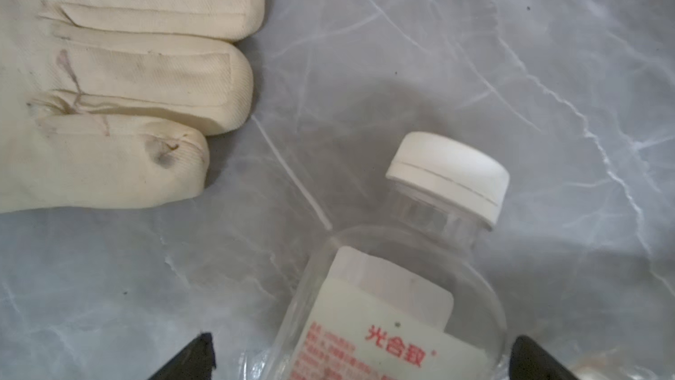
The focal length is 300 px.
The left/right displacement of the beige glove near (87, 77) relative to the tool tip is 10.9 centimeters to the left.
To face the beige glove near (87, 77) head-on, the arm should shift in its camera frame up.
In the pointing direction, the distance still to close between the jaws and the beige glove near (87, 77) is 6.8 centimeters.
